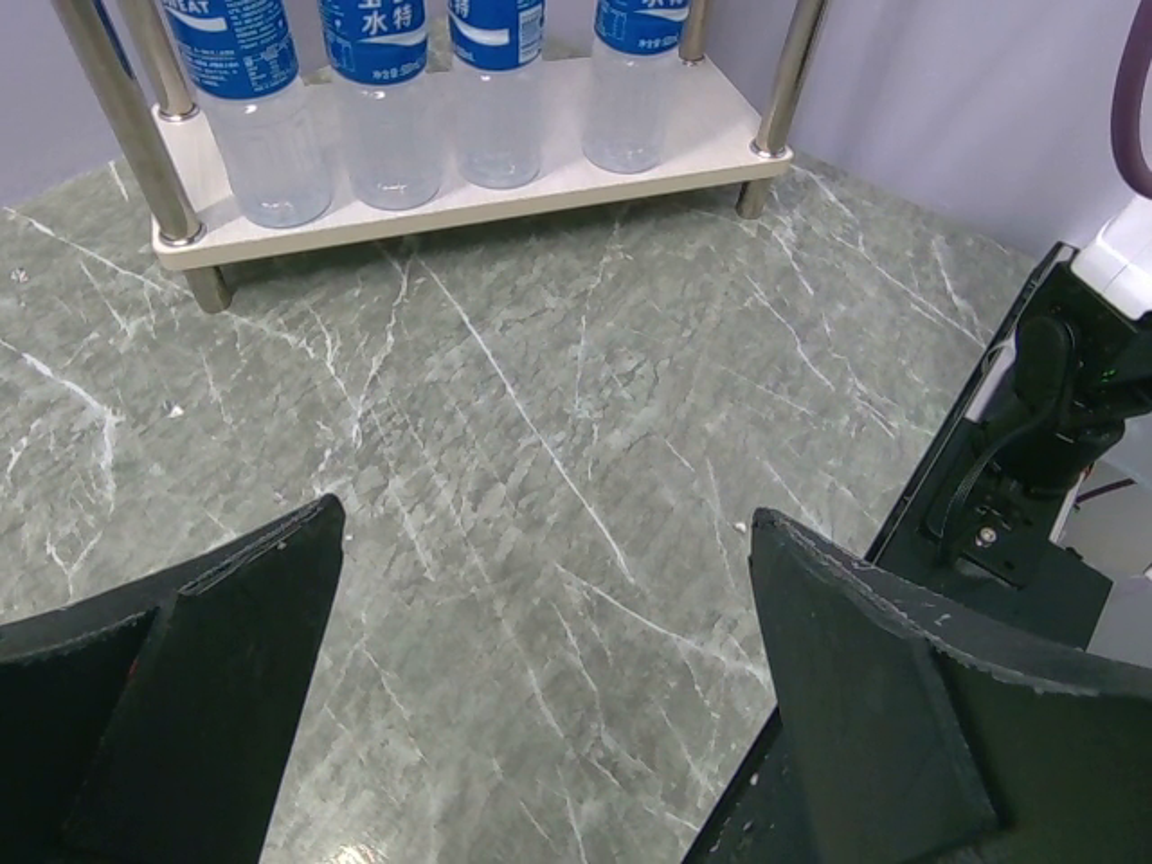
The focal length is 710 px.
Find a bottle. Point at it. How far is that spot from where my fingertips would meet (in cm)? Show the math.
Where the fingertips would meet: pixel (545, 520), depth ≈ 14.9 cm
Bottle: pixel (234, 44), depth ≈ 39.2 cm
Forward = object depth − fingertip depth = 39.2 − 14.9 = 24.3 cm
Right of the fingertips ≈ -18.5 cm
Down from the fingertips ≈ -23.9 cm
Distance = √(forward² + right² + down²) = √(24.3² + (-18.5)² + (-23.9)²) = 38.8 cm
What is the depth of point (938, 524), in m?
0.454
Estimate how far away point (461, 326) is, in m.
0.538
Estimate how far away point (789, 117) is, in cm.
57.0
